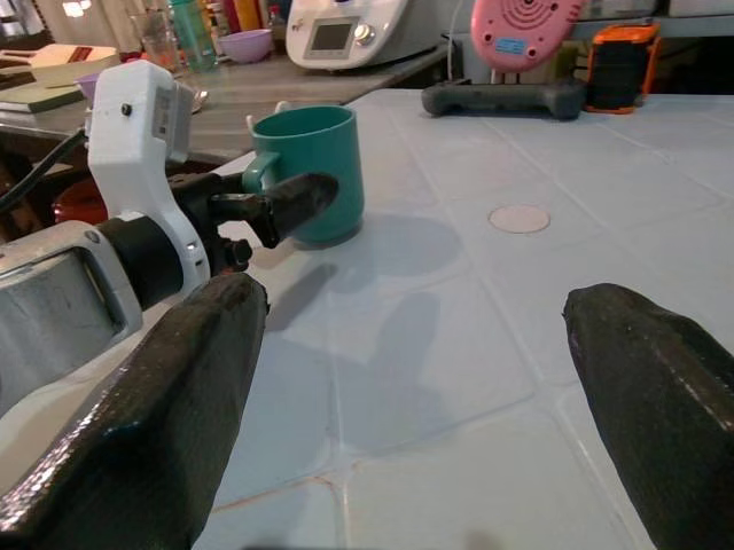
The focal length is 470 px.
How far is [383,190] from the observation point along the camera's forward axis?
0.45 meters

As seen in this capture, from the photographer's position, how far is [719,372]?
0.06 meters

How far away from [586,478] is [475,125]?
47.3 cm

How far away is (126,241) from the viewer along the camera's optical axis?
208 millimetres

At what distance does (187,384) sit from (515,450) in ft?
0.61

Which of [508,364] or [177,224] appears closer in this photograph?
[177,224]

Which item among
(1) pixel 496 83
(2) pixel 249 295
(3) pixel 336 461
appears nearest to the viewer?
(2) pixel 249 295

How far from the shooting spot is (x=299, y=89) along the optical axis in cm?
86.1

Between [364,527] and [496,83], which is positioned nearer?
[364,527]

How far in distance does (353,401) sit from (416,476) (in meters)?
0.05

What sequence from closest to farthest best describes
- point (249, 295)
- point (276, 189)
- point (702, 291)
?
point (249, 295), point (276, 189), point (702, 291)

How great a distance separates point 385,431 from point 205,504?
16.5 centimetres

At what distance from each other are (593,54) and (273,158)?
440 millimetres

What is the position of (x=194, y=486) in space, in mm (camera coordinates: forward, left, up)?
(68, 25, -32)

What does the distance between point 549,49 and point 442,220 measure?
0.36m

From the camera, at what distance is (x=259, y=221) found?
0.782 feet

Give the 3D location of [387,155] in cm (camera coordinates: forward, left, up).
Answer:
(53.4, -2.7, 13.4)

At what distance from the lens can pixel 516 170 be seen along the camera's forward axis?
1.488ft

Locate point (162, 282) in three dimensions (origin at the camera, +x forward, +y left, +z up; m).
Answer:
(0.219, 0.096, -0.005)

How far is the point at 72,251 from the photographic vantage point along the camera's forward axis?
18.3 centimetres

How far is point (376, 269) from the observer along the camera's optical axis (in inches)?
13.46

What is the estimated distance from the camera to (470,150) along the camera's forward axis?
0.51 meters
